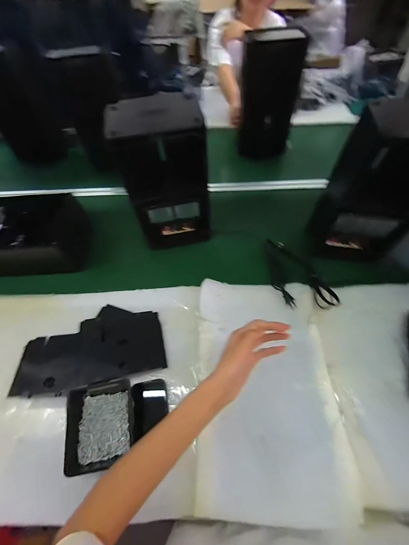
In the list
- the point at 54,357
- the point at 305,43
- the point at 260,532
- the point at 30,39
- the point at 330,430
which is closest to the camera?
the point at 260,532

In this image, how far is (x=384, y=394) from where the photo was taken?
19.40 inches

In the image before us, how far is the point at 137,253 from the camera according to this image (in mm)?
761

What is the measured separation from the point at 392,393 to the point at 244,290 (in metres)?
0.371

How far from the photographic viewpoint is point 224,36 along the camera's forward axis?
119.5cm

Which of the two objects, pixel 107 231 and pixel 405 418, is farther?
pixel 107 231

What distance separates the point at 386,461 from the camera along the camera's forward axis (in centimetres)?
44.2

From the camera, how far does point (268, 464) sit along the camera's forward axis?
432 millimetres

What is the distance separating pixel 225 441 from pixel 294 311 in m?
0.320

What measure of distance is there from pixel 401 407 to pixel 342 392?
10.9cm

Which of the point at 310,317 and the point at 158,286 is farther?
the point at 158,286

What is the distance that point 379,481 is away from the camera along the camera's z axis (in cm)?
42.1

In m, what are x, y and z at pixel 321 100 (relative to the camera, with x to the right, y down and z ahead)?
(0.614, -0.901, 1.249)

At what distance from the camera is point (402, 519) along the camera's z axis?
1.253 ft

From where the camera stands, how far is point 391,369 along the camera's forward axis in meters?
0.515

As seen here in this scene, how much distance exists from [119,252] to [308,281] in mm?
571

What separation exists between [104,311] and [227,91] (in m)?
1.311

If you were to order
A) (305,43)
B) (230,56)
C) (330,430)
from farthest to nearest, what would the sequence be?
1. (230,56)
2. (305,43)
3. (330,430)

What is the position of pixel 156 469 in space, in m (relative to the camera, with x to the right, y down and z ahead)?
(-0.072, 0.292, 0.354)

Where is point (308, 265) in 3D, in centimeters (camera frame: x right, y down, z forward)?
(29.3, -1.9, 67.3)

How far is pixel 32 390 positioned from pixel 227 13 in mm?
1776

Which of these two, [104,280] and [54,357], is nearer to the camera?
[54,357]

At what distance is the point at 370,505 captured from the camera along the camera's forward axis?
399mm
